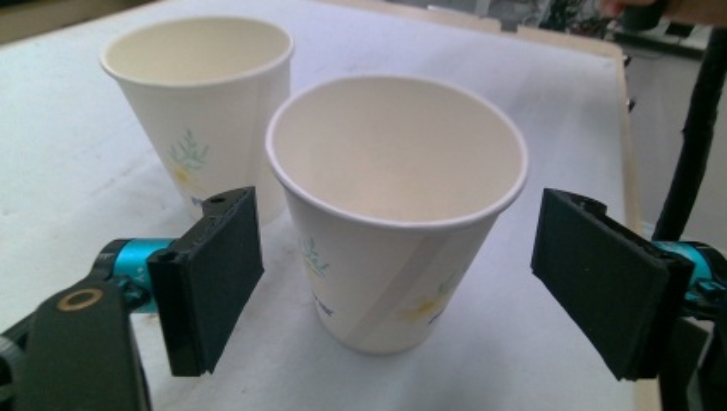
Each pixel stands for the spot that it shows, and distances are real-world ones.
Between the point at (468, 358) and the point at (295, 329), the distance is 68 mm.
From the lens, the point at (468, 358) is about 141 mm away.
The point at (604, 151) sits 248 mm from the camera.
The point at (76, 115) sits 257 mm from the camera.
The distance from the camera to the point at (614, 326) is 68 mm.
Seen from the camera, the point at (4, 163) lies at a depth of 216 mm.
